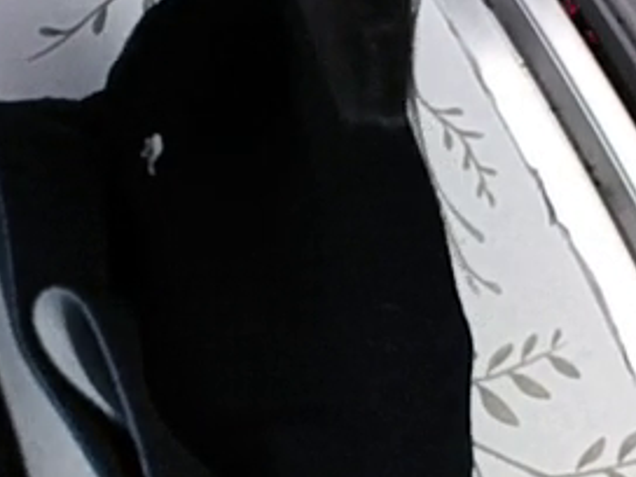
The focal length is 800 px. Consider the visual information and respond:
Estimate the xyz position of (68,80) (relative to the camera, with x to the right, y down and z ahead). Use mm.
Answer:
(-48, -30, 147)

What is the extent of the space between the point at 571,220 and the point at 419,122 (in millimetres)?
33

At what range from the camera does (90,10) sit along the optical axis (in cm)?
15.3

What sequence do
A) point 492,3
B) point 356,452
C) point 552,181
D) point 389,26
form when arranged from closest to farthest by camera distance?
point 389,26 < point 356,452 < point 552,181 < point 492,3

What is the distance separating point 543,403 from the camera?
0.128 m

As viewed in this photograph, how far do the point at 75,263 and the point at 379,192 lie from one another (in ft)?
0.120

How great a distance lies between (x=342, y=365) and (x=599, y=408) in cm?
6.4

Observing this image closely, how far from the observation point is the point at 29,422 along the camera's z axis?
71 mm

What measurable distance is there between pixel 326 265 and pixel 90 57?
0.085 m

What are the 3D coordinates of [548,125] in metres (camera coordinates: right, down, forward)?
(0.045, -0.022, 0.148)

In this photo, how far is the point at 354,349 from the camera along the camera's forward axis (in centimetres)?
8.6

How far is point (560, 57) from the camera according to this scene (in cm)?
17.4

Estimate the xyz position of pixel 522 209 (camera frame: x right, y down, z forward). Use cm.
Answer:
(3.7, -0.5, 14.1)

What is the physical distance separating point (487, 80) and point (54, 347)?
0.104 meters

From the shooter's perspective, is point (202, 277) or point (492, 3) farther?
point (492, 3)

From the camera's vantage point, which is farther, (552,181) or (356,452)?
(552,181)

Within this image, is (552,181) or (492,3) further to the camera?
(492,3)

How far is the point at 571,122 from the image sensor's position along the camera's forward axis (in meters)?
0.174

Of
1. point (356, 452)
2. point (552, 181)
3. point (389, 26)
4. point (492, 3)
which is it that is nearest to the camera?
point (389, 26)

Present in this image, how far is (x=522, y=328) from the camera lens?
13.3 centimetres

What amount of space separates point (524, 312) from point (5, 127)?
0.090 meters

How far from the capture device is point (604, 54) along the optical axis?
0.588 feet

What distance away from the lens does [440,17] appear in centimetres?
15.5
